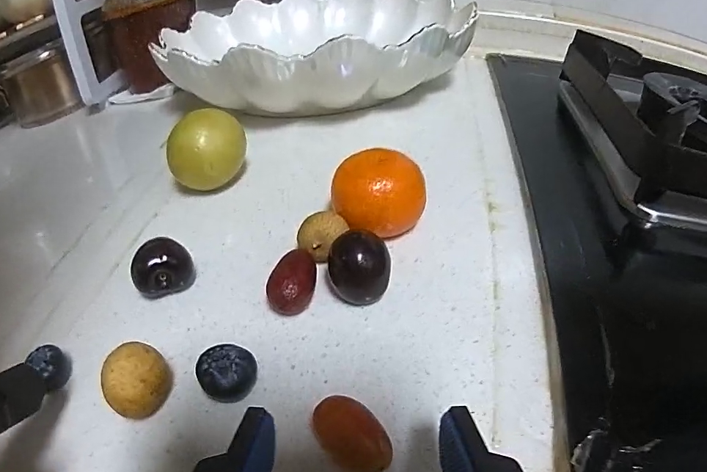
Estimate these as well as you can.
For the green-yellow fruit located at (205, 149) versus the reddish oval fruit located at (352, 435), the bigger one in real life is the green-yellow fruit.
For the dark cherry to get to the orange located at (378, 191), it must be dragged across the image to the right.
The answer for where the dark plum-like fruit located at (359, 266) is vertically in the image relative to the orange located at (378, 191) is down.
The horizontal direction the green-yellow fruit located at (205, 149) must move in the image to reach the small tan fruit located at (323, 233) is right.
The side of the image the dark plum-like fruit located at (359, 266) must move toward to reach the green-yellow fruit located at (205, 149) is the left.
In the photo, the red date-like fruit located at (290, 281) appears, relative to the tan round fruit located at (136, 380), more to the right.
The green-yellow fruit located at (205, 149) sits, compared with the reddish oval fruit located at (352, 435), to the left in the photo.
